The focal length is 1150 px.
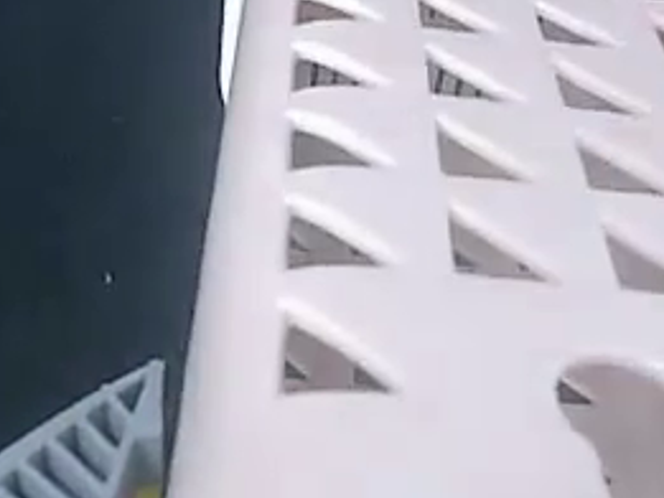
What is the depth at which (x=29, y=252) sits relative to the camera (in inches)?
9.15

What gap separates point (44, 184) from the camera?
0.764 ft

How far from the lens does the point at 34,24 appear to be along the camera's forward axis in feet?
0.763

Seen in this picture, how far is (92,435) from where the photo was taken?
11.7 centimetres

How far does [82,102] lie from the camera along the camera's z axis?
0.233m

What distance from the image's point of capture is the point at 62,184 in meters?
0.233

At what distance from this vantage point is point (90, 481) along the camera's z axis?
0.360ft
